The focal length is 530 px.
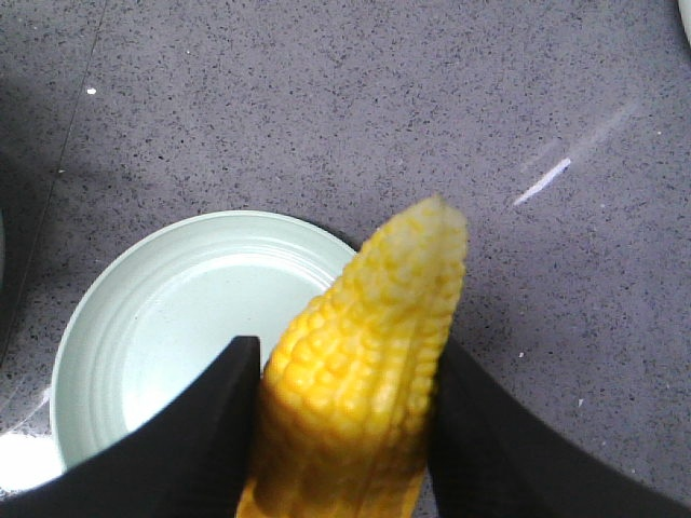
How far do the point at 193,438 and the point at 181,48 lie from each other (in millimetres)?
355

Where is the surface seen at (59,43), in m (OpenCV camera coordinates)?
(-0.193, -0.135, 0.368)

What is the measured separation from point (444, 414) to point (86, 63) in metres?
0.364

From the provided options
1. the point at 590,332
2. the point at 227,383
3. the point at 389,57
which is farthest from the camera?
the point at 389,57

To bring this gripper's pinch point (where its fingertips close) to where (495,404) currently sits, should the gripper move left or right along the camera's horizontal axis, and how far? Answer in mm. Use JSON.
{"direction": "right", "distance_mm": 25}

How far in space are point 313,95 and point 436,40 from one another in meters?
0.105

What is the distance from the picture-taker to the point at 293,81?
0.380 m

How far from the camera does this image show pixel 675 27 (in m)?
0.428

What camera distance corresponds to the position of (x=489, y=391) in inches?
3.63

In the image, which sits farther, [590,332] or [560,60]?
[560,60]

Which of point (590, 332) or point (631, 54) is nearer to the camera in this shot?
point (590, 332)

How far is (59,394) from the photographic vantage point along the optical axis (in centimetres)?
29.0

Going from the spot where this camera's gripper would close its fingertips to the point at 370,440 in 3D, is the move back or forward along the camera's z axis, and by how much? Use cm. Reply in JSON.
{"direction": "back", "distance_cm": 2.6}

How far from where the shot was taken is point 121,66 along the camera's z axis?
369mm

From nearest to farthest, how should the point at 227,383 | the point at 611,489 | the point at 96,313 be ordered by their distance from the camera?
the point at 611,489 < the point at 227,383 < the point at 96,313

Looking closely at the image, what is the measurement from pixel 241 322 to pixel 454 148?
0.190 meters

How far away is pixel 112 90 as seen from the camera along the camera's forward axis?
36.4cm

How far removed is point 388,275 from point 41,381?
0.295 metres

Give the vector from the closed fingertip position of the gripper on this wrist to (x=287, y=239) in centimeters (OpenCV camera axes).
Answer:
(-3.5, -3.2, 20.7)

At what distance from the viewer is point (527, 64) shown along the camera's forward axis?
40.6 cm

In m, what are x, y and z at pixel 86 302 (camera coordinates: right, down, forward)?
(-0.144, 0.034, 0.302)

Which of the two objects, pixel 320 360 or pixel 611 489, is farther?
pixel 320 360

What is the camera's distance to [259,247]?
330 mm

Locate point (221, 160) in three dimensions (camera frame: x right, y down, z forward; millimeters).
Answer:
(-82, -55, 360)

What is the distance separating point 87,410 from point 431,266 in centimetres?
27.3

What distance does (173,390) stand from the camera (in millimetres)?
314

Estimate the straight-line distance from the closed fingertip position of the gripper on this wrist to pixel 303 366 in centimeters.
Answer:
2.5
